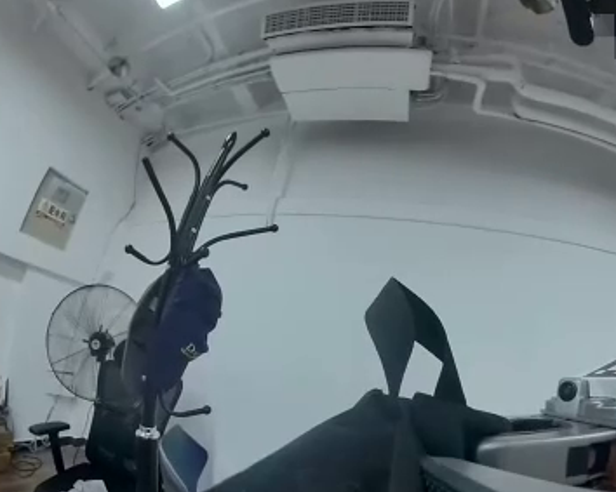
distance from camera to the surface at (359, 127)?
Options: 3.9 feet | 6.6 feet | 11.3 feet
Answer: 6.6 feet
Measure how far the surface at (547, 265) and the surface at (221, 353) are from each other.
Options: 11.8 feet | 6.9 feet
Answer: 6.9 feet
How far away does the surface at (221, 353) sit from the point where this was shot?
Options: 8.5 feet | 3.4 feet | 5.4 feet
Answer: 5.4 feet
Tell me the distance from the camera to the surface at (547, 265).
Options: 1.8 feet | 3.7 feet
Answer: 3.7 feet
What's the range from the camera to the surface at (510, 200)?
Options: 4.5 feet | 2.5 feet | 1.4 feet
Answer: 4.5 feet
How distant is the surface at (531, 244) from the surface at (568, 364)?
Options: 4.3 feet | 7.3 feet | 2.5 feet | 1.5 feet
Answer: 2.5 feet
